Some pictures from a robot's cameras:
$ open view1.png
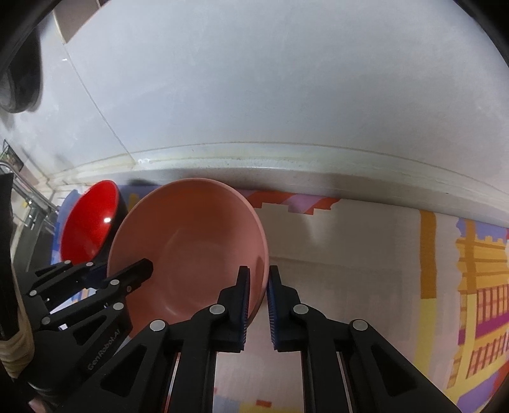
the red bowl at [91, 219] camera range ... 19 centimeters
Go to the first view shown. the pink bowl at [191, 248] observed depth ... 15 centimeters
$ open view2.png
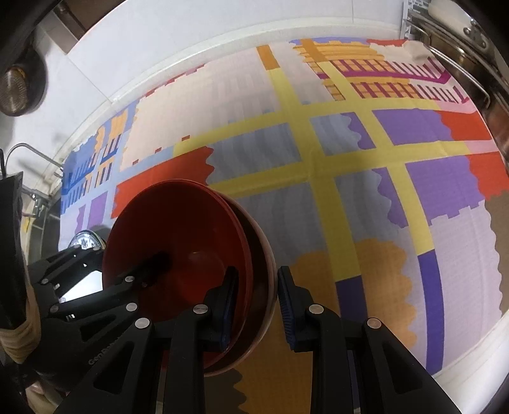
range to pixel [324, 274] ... 15 centimeters
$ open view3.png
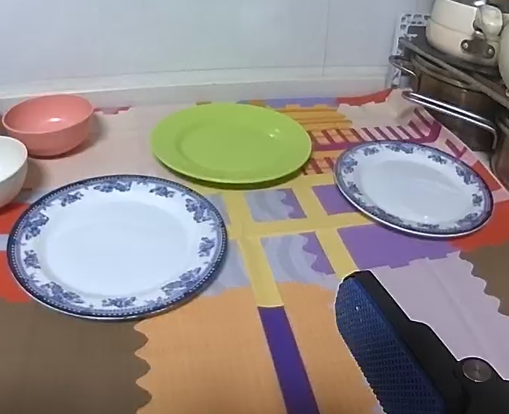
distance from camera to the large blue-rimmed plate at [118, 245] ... 41 centimeters
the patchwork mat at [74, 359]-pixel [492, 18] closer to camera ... The patchwork mat at [74, 359]
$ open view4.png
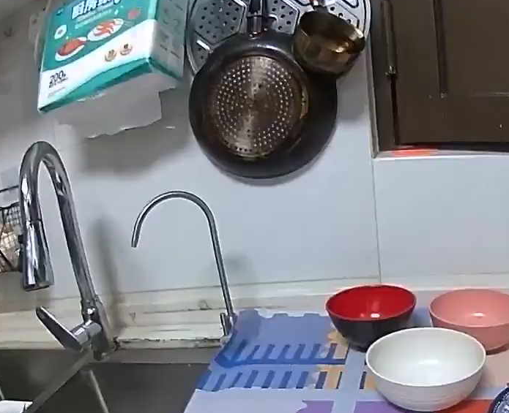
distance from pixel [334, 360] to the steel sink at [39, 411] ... 45 centimeters
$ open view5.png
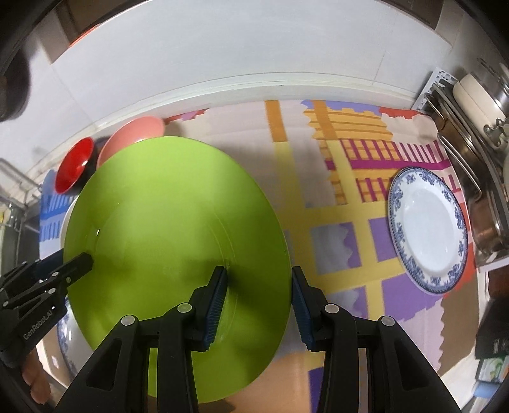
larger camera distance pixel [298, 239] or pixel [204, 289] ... Pixel [298, 239]
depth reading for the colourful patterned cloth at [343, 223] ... 23 centimeters
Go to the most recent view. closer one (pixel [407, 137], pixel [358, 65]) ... Pixel [358, 65]
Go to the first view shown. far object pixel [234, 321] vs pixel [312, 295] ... Pixel [312, 295]
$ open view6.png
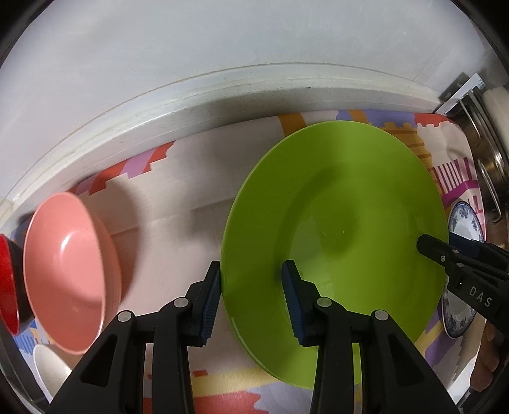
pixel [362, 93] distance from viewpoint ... 16 centimeters
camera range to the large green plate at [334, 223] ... 13 centimeters
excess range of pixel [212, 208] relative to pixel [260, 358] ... 5 centimeters
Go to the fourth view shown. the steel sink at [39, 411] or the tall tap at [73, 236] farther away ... The tall tap
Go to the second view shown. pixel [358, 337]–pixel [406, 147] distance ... 20 centimeters
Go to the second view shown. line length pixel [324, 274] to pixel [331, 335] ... 9 centimeters
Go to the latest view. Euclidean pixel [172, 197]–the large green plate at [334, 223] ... 12 centimeters
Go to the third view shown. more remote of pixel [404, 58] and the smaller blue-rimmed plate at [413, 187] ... Pixel [404, 58]
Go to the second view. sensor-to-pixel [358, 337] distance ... 6 centimeters
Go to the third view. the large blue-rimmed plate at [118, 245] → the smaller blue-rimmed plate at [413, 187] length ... 35 centimeters
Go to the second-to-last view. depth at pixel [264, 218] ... 11 centimeters
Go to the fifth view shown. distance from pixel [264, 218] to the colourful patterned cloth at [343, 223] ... 15 centimeters
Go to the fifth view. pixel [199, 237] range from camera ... 13 centimeters
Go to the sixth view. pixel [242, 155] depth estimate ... 15 centimeters
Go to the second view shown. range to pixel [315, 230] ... 16 centimeters
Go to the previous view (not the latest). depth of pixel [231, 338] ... 10 centimeters
